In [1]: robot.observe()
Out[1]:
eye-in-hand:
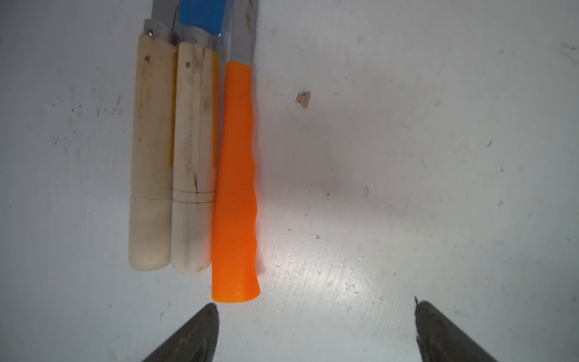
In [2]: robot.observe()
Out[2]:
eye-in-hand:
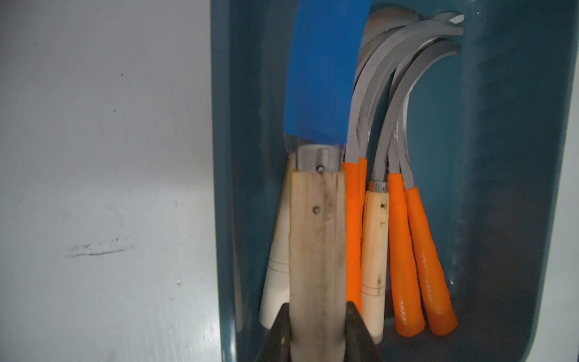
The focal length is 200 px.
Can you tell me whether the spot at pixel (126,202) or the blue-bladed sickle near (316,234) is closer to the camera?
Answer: The blue-bladed sickle near (316,234).
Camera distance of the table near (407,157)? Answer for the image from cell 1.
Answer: About 152 mm.
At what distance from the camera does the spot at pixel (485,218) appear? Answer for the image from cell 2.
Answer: About 201 mm.
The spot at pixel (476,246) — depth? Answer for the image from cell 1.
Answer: About 167 mm.
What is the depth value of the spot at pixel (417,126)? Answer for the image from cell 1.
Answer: About 149 mm.
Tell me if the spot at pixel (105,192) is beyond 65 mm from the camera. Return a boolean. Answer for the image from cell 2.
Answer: True
